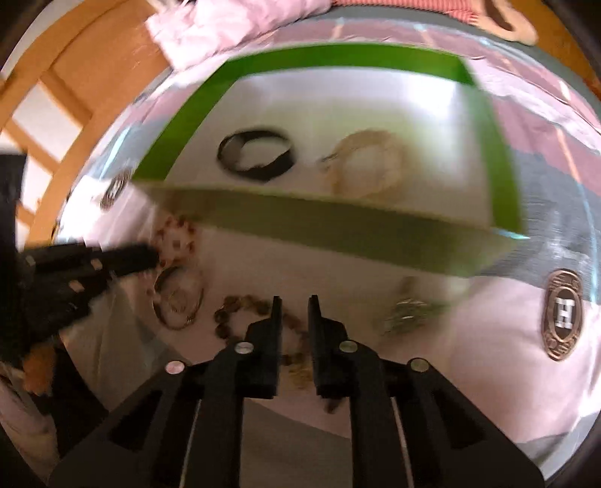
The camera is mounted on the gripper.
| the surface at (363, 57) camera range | 0.173 meters. |
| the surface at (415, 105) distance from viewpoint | 0.195 meters. |
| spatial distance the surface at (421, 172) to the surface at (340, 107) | 0.118 meters. |
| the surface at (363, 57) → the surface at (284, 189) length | 0.167 meters. |
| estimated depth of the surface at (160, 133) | 0.171 meters. |
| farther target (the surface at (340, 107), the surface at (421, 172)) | The surface at (340, 107). |
